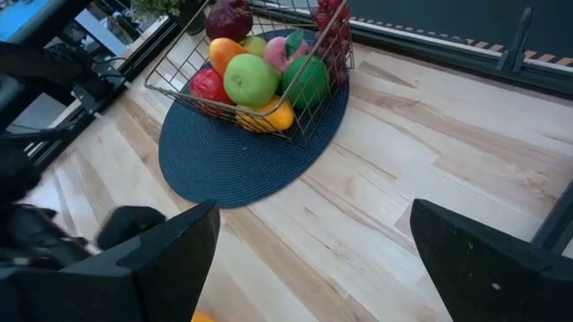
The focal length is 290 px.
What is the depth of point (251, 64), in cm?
38.4
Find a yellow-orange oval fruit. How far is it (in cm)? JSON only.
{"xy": [226, 48], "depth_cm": 42.8}
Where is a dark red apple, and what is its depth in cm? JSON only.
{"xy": [229, 19], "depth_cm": 46.7}
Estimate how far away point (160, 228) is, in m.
0.081
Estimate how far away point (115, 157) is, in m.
0.615
